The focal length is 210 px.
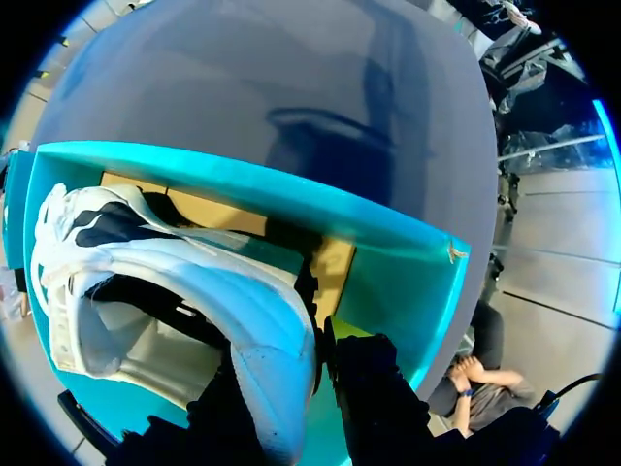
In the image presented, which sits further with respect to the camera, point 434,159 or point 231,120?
point 434,159

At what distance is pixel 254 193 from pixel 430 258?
3.20 inches

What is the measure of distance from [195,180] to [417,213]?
0.733ft

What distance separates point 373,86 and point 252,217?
0.22 m

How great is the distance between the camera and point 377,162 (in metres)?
0.21

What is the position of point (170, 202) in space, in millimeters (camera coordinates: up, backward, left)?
(38, -184, 150)

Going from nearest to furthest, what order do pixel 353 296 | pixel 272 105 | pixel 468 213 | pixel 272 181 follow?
pixel 272 181, pixel 353 296, pixel 272 105, pixel 468 213

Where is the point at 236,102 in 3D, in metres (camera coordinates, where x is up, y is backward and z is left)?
(0.157, -0.190, 0.084)

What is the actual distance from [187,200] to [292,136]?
12.9cm

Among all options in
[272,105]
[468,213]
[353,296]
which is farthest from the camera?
[468,213]

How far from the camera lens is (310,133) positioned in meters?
0.20

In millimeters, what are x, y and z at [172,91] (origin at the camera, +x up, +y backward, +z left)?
(199, -179, 187)

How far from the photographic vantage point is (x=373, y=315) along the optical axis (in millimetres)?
127

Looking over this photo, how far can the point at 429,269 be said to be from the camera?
3.34 inches

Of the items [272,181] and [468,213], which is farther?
[468,213]

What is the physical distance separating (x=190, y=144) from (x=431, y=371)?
0.46 meters

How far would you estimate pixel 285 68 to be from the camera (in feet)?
0.63

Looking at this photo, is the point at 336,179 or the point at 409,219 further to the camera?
the point at 336,179

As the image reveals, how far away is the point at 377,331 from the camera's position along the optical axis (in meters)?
0.11

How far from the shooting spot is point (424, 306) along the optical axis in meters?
0.08

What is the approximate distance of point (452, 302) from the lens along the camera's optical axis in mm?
67

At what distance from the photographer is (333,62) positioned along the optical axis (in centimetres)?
19.7

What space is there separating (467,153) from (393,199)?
6.51 inches
